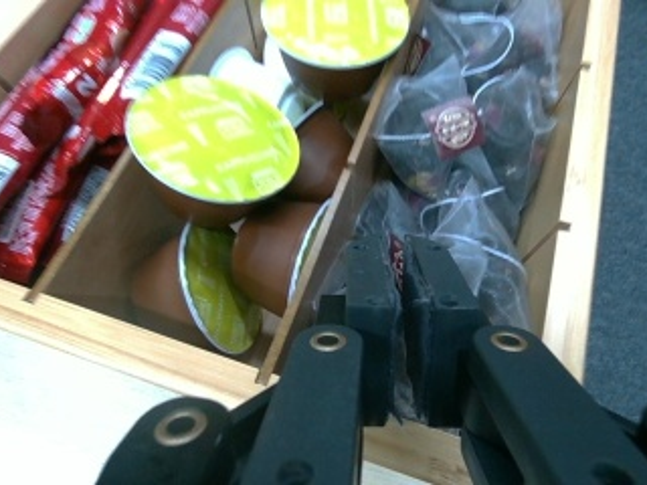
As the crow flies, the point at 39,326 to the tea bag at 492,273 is 12.8 centimetres.
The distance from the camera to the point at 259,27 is 20.2 centimetres.
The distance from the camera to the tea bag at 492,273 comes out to 13.0 centimetres.
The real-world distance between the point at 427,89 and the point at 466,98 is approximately 1.6 centimetres.
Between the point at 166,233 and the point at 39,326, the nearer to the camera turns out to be the point at 39,326.
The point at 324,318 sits 9.0 centimetres from the camera.
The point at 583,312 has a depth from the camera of 11.7 centimetres.
